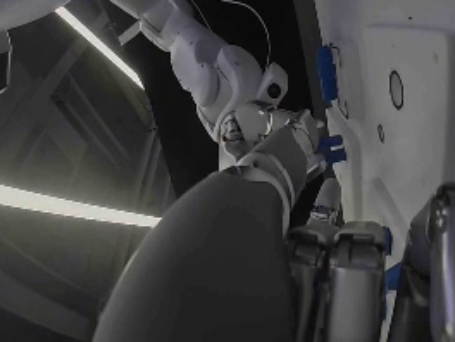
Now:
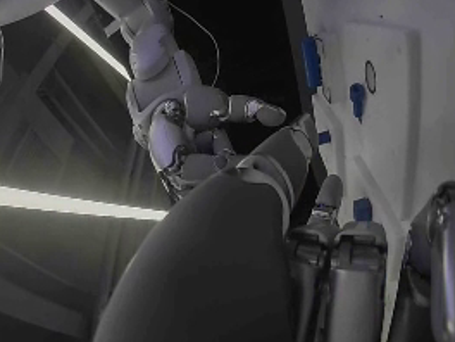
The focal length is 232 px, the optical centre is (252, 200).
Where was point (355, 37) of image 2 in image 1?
[378, 43]
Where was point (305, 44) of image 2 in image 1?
[320, 53]
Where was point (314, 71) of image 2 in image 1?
[329, 83]
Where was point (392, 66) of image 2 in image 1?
[424, 76]
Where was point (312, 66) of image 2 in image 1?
[327, 77]
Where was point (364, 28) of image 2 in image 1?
[389, 32]
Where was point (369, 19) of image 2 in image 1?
[394, 22]
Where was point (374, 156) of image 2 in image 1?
[398, 180]
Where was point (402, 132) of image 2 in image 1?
[435, 156]
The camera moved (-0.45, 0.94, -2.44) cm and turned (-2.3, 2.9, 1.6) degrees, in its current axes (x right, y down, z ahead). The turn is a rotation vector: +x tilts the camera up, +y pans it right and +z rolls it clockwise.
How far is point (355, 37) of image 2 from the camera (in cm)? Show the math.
In image 1: (378, 43)
Lens distortion: too large to triangulate
Depth by eye ≈ 16.5 cm
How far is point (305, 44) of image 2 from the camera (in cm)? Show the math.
In image 1: (320, 53)
Lens distortion: too large to triangulate
Depth by eye ≈ 29.7 cm
